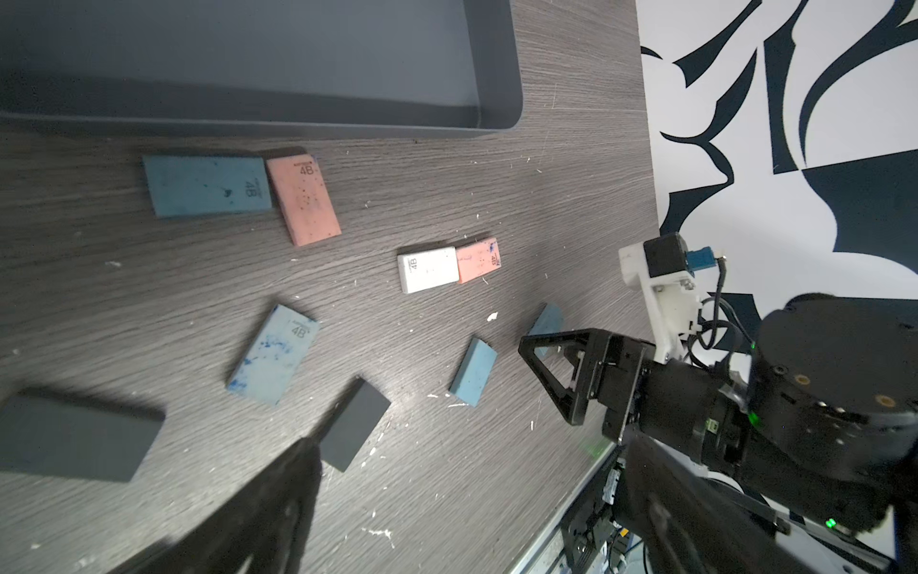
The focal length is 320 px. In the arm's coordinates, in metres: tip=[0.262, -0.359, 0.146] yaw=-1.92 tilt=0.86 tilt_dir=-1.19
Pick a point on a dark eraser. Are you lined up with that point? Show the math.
Dark eraser: pixel (355, 421)
Where the gripper would land, going straight down: (327, 376)
Error right in the image ≈ 0.014 m
Error up in the image ≈ -0.026 m
Image right, in the arm's axes = (cos(yaw), sin(yaw)) = (cos(-1.92), sin(-1.92)) = (-0.342, -0.940)
Image up, in the arm's axes = (-sin(yaw), cos(yaw)) = (0.940, -0.342)
Move = error right × image right + error up × image up = 0.014 × (-0.342, -0.940) + (-0.026) × (0.940, -0.342) = (-0.029, -0.004) m
New position = tip + move = (0.262, -0.359) + (-0.029, -0.004) = (0.233, -0.363) m
Length of the move = √((-0.029)² + (-0.004)²) = 0.029 m
Lined up (within 0.02 m)? 0.029 ≥ 0.02, so no
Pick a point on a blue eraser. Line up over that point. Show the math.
Blue eraser: pixel (196, 186)
Where the gripper would land, going straight down: (327, 376)
Error right in the image ≈ -0.065 m
Error up in the image ≈ 0.092 m
Image right, in the arm's axes = (cos(yaw), sin(yaw)) = (cos(-1.92), sin(-1.92)) = (-0.342, -0.940)
Image up, in the arm's axes = (-sin(yaw), cos(yaw)) = (0.940, -0.342)
Move = error right × image right + error up × image up = -0.065 × (-0.342, -0.940) + 0.092 × (0.940, -0.342) = (0.109, 0.030) m
New position = tip + move = (0.262, -0.359) + (0.109, 0.030) = (0.371, -0.329) m
Length of the move = √(0.109² + 0.030²) = 0.113 m
Lined up to begin with (within 0.02 m)? 0.113 ≥ 0.02, so no
